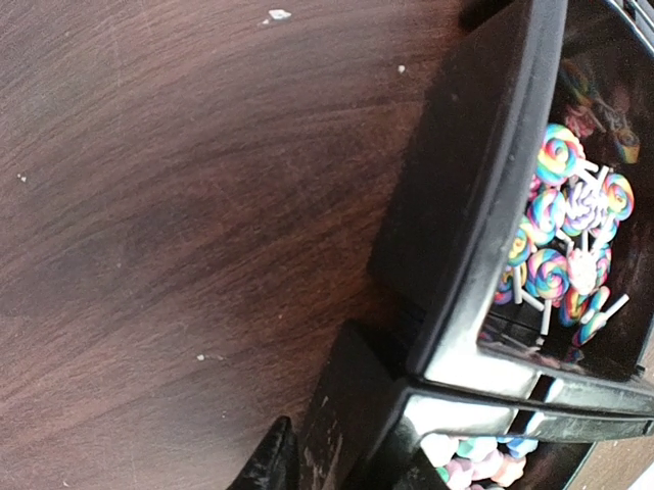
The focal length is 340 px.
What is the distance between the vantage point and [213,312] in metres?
0.126

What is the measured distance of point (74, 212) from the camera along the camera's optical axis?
0.357 ft

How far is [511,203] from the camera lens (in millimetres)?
57

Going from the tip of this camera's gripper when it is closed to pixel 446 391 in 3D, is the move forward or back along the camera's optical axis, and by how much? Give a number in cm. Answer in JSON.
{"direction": "back", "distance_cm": 3.3}

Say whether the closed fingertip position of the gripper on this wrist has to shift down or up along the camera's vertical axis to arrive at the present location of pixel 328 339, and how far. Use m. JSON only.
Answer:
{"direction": "up", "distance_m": 0.019}

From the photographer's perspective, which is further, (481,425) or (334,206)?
(334,206)

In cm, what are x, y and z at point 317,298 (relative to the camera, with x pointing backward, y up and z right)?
(-13.4, -1.7, -0.7)

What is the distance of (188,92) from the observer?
112 millimetres

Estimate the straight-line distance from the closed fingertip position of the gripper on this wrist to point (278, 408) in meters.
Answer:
0.053

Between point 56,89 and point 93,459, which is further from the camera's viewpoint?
point 93,459

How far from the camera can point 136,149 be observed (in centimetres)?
11.1

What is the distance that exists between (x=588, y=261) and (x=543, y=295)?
1.30 inches

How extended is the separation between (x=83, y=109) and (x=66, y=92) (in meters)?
0.013

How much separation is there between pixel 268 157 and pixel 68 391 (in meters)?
0.139

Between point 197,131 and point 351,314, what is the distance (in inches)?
3.68

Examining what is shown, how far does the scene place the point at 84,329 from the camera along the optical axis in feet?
0.379

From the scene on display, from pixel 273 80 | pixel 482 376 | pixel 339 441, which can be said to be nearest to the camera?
pixel 482 376

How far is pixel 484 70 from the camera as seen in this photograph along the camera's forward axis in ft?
0.254

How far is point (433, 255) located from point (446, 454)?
0.122 metres

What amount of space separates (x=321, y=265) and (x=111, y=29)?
0.441ft

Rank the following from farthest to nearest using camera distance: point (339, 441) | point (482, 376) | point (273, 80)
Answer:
point (273, 80), point (339, 441), point (482, 376)

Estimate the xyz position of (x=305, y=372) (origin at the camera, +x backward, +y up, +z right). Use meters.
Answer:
(-0.137, -0.048, -0.013)

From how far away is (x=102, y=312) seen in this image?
4.60 inches

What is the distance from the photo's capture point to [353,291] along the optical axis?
136mm

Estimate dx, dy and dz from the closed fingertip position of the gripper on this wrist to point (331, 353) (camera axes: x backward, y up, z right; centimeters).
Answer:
(-4.1, 1.4, -0.3)

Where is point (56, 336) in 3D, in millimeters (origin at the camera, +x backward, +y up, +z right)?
(-113, -35, -122)

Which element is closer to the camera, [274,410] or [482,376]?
[482,376]
